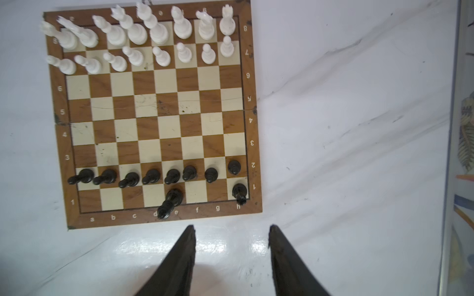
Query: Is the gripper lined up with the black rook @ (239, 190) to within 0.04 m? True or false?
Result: False
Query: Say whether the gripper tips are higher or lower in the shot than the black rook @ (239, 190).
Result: The gripper tips are lower in the shot.
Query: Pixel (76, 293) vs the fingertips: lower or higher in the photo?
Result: Pixel (76, 293) is lower in the photo.
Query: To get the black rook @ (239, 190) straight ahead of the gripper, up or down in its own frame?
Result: It's down.
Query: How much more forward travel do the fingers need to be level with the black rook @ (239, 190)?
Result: It's 8.6 cm.
